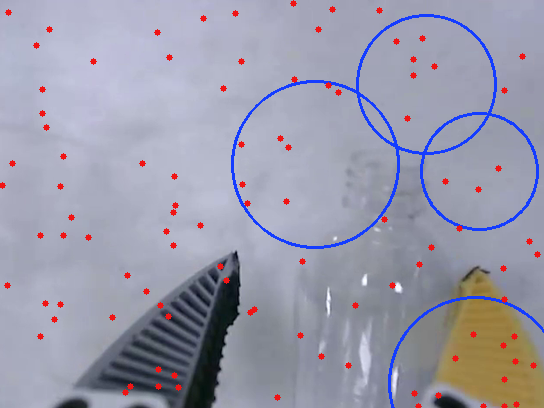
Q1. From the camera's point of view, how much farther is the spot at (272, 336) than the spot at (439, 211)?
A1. 2.2 centimeters

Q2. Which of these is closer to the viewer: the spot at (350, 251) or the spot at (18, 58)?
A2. the spot at (18, 58)

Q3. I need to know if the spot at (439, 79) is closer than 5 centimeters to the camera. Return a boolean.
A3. false

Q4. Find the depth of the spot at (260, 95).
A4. 10.4 centimeters

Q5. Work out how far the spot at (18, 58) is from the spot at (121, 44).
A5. 2.8 centimeters

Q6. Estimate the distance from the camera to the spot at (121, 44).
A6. 9.8 centimeters

